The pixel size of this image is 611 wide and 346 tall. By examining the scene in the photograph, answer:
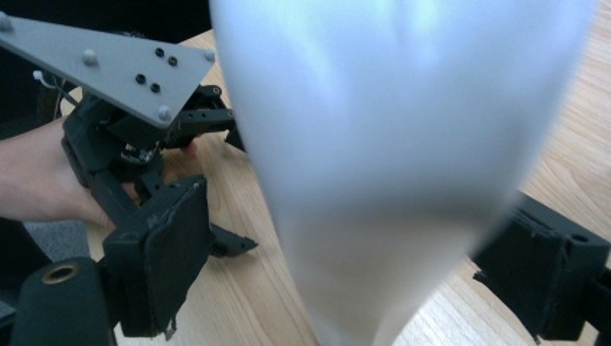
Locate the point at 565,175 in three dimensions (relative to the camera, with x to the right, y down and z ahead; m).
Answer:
(0.193, 0.002, 0.231)

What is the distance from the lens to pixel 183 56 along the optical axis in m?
0.17

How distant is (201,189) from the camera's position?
89 mm

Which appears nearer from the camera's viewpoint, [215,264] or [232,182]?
[215,264]

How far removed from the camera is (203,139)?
0.30m

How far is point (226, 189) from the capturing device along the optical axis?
26.2 centimetres

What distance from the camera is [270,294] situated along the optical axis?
20.7 centimetres

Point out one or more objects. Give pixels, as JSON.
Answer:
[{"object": "blurred bottle", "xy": [389, 144]}]

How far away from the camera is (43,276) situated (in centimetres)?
5.9

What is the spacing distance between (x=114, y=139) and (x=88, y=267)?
0.14 m

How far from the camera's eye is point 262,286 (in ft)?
0.69

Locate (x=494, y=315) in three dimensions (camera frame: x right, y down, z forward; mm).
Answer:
(112, 84, 184)

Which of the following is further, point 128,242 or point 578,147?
point 578,147

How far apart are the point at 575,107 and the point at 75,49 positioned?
356mm

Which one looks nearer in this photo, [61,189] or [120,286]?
[120,286]

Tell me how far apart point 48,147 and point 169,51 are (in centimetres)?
10.9

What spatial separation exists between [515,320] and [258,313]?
0.15 metres

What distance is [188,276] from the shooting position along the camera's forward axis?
8.1 centimetres
